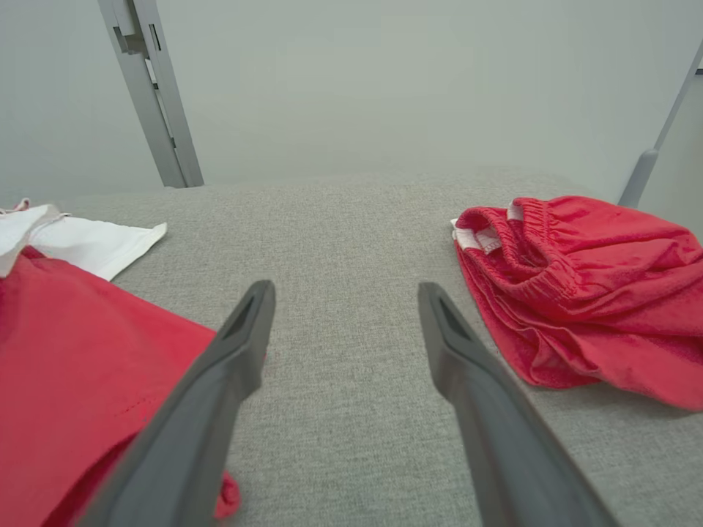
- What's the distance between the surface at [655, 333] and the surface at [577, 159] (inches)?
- ~28.4 in
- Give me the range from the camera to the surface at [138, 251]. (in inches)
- ~10.4 in
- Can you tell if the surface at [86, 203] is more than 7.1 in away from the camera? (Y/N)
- Y
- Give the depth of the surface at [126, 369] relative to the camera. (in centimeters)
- ~17.0 cm
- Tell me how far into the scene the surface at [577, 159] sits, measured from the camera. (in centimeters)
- ~78.0 cm
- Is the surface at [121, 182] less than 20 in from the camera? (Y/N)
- N
